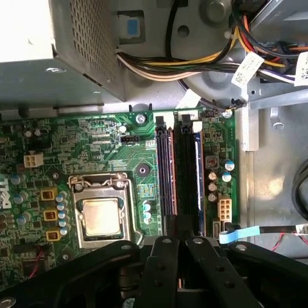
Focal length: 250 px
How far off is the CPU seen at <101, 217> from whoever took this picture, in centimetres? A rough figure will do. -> Roughly 22 centimetres.
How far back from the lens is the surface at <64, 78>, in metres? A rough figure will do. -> 0.10 metres, roughly.
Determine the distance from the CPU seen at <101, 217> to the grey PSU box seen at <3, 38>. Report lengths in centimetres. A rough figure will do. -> Around 17 centimetres, point to point.
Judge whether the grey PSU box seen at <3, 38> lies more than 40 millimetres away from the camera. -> Yes.
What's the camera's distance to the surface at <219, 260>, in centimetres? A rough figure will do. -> It's 10 centimetres away.
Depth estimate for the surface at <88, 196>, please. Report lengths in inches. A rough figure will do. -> 8 inches.
